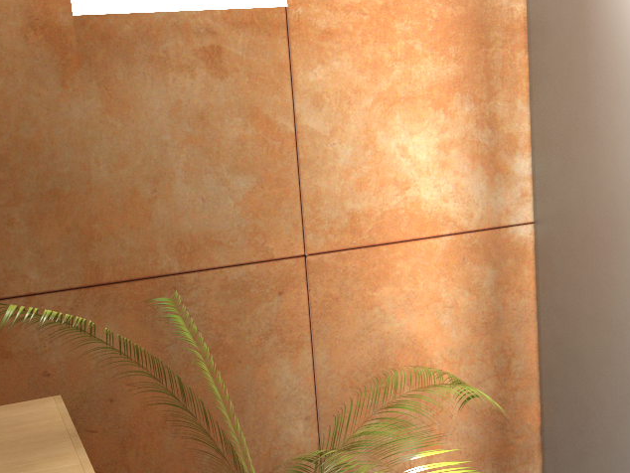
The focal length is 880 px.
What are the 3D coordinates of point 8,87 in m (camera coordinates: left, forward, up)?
(0.78, 2.23, 0.38)

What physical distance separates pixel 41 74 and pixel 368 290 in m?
1.14

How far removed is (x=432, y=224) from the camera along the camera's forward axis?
109 inches

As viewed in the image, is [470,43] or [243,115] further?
[470,43]

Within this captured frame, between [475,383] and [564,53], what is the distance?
3.51 feet

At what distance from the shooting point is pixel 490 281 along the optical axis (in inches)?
113

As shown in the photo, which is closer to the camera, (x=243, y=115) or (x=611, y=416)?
(x=243, y=115)

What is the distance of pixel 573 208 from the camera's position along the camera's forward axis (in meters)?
2.71

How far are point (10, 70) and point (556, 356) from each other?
1873 millimetres

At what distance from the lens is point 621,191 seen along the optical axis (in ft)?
8.24

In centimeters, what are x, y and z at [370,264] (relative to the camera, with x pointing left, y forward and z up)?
(-17, 269, -9)

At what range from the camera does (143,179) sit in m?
2.39

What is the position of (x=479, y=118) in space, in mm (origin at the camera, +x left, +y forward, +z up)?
(-513, 2784, 367)

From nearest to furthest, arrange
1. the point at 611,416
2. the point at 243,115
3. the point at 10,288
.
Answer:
the point at 10,288, the point at 243,115, the point at 611,416

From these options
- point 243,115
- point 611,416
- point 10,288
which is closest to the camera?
point 10,288

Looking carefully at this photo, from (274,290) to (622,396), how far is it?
1064 millimetres

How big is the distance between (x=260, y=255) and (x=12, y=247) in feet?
2.27

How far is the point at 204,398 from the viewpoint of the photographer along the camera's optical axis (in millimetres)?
2527

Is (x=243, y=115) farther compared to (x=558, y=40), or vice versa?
(x=558, y=40)

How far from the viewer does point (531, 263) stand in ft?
9.58

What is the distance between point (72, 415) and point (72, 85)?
891 millimetres

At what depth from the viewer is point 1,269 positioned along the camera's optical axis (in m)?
2.27

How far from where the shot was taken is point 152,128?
7.82ft
